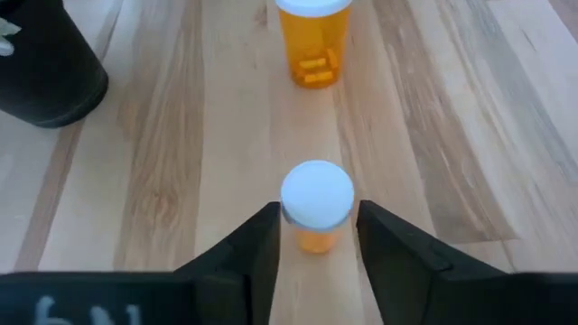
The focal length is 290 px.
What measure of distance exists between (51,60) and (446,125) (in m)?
0.242

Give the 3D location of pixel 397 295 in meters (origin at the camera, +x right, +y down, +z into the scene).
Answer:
(0.026, 0.033, 0.074)

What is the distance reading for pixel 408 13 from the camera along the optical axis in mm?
231

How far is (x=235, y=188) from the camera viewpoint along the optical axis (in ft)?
0.579

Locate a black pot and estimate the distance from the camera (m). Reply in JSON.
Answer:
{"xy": [45, 62], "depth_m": 0.167}

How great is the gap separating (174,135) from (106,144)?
1.92 inches

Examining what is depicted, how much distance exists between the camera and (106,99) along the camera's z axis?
21.7 cm

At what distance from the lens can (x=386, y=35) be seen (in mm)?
222

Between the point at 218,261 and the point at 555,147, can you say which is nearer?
the point at 218,261

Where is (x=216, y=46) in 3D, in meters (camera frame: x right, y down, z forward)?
(-0.062, -0.095, 0.233)

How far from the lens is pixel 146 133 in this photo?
200 mm

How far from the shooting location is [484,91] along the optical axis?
192 millimetres

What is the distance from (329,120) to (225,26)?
0.421ft

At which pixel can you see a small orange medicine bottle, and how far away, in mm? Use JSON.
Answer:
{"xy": [315, 203], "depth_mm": 100}

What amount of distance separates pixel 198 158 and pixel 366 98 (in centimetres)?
11.8

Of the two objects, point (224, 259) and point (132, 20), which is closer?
point (224, 259)

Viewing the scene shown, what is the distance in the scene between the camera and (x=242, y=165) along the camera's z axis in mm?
183

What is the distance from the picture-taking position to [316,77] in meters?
0.197

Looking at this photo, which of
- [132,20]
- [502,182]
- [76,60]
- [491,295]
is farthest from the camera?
[132,20]
